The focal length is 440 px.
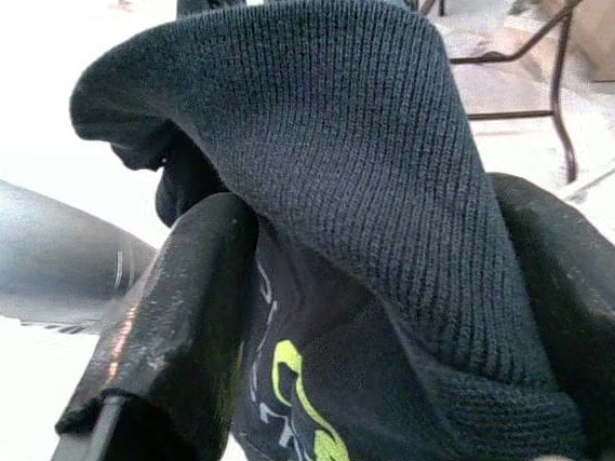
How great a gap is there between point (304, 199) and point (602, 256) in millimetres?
44

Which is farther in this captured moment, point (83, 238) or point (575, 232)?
point (83, 238)

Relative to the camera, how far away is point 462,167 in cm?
6.3

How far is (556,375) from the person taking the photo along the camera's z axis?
0.203 feet

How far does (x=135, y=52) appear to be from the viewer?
0.259 feet

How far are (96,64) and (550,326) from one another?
93 millimetres

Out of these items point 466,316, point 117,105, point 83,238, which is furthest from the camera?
point 83,238

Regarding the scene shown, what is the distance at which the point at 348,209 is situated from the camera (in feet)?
0.209

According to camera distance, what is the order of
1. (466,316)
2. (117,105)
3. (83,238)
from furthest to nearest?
(83,238)
(117,105)
(466,316)

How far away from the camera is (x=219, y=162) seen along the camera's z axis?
7.9cm

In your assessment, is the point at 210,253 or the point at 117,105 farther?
the point at 117,105

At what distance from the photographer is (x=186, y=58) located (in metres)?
0.074

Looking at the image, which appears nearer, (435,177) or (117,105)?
(435,177)

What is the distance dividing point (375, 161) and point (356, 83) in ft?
0.041

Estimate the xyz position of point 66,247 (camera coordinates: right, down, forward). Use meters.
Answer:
(-0.151, 0.011, 0.272)

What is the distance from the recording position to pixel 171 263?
0.066 m

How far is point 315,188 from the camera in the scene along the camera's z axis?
67mm

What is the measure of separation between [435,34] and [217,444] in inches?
2.73

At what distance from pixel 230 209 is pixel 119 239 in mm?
263

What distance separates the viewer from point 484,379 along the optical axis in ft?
0.189

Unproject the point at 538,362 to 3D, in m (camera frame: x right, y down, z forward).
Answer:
(0.033, 0.019, 0.060)

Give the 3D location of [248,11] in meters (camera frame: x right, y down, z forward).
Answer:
(-0.009, -0.034, 0.067)
